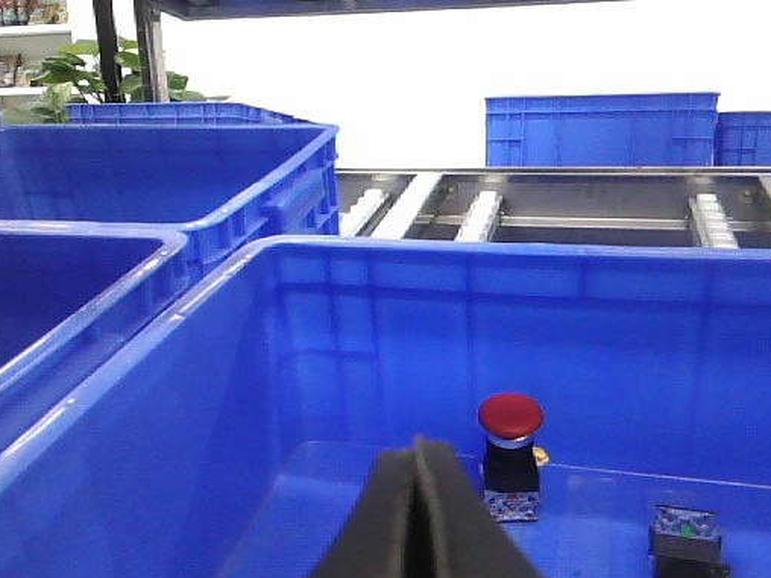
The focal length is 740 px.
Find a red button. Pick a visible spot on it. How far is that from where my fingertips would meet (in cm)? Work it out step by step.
Where the fingertips would meet: pixel (415, 501), depth ≈ 11.7 cm
Red button: pixel (512, 414), depth ≈ 42.3 cm
Forward = object depth − fingertip depth = 42.3 − 11.7 = 30.6 cm
Right of the fingertips ≈ 5.7 cm
Down from the fingertips ≈ 3.4 cm
Distance = √(forward² + right² + down²) = √(30.6² + 5.7² + 3.4²) = 31.3 cm
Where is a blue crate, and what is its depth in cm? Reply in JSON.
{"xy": [117, 172], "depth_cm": 84.2}
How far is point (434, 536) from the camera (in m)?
0.09
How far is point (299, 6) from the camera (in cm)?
138.3
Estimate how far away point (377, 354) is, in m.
0.48
